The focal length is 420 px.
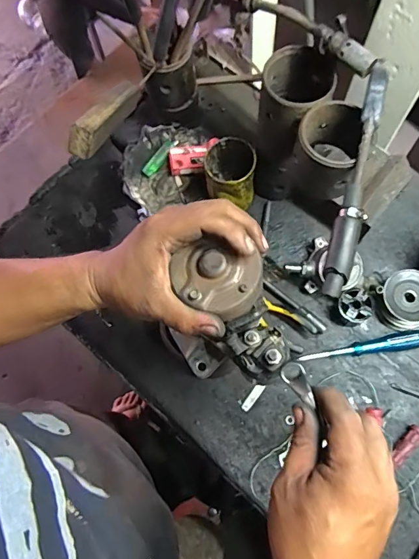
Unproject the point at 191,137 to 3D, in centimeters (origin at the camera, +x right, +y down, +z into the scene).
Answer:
(-3.1, -24.7, 75.2)

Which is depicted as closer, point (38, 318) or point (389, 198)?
point (38, 318)

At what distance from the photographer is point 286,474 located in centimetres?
29.8

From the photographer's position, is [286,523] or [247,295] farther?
[247,295]

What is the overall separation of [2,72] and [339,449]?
94.53 inches

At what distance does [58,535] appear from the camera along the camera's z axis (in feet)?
0.99

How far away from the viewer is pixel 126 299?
360 millimetres

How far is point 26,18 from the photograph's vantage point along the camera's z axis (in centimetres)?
195.1

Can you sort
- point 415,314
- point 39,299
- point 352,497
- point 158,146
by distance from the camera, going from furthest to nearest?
1. point 158,146
2. point 415,314
3. point 39,299
4. point 352,497

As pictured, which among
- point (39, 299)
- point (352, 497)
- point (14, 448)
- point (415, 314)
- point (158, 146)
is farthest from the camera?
point (158, 146)

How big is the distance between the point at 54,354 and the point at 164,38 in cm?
117.9

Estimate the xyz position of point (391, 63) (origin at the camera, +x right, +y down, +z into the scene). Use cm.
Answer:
(32.0, -37.9, 75.4)

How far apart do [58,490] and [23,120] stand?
82.79 inches

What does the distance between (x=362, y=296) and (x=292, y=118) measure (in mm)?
276

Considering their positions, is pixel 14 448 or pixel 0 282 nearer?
pixel 14 448

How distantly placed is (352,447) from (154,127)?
0.62 meters

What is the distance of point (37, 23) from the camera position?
1.91m

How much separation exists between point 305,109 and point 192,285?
0.970ft

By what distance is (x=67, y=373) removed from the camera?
4.691ft

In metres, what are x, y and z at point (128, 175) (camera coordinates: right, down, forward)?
(-0.141, -0.180, 0.747)

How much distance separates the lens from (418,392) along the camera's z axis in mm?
618

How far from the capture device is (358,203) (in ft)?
1.50

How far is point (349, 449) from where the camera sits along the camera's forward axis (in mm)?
279
